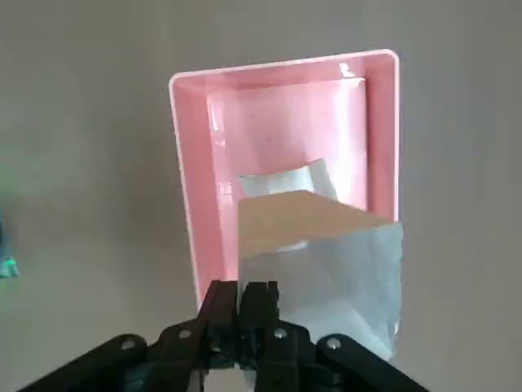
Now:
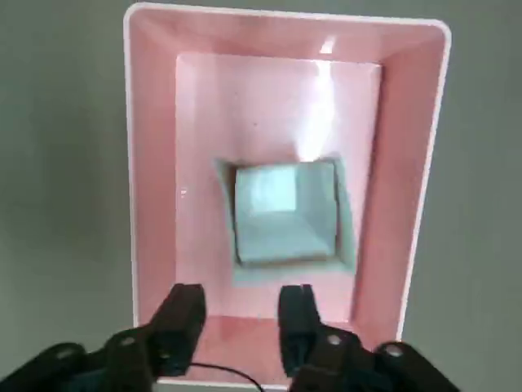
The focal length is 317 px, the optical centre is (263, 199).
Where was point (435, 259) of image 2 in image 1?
[436, 230]
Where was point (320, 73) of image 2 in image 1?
[317, 92]
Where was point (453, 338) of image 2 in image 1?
[462, 297]
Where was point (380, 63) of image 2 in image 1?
[363, 77]
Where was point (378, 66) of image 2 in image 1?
[362, 79]
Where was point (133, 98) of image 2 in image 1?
[181, 136]
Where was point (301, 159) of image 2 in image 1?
[310, 161]
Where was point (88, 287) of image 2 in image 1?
[161, 277]
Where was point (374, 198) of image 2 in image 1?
[373, 184]
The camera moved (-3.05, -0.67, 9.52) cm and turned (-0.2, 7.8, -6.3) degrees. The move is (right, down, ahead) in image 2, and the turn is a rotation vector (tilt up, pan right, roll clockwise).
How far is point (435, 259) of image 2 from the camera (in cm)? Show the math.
Match in image 1: (436, 230)
Lens distortion: small
Without the rotation = (436, 230) rotated by (0.2, -7.8, 6.3) degrees = (380, 242)
Parallax in x = 380 - 435 = -55 px
Pixels from centre = 380 - 263 = 117 px
Depth = (focal length * move right - pixels from centre * move ahead) / parallax = (317 * (-3.05) - 117 * 9.52) / (-55) = (-966.85 - 1113.84) / (-55) = -2080.69 / (-55) = 37.8 cm
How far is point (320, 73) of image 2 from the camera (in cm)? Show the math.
Match in image 1: (317, 92)
Lens distortion: small
Without the rotation = (317, 92) rotated by (0.2, -7.8, 6.3) degrees = (285, 97)
Parallax in x = 285 - 320 = -35 px
Pixels from centre = 285 - 263 = 22 px
Depth = (focal length * move right - pixels from centre * move ahead) / parallax = (317 * (-3.05) - 22 * 9.52) / (-35) = (-966.85 - 209.44) / (-35) = -1176.29 / (-35) = 33.6 cm
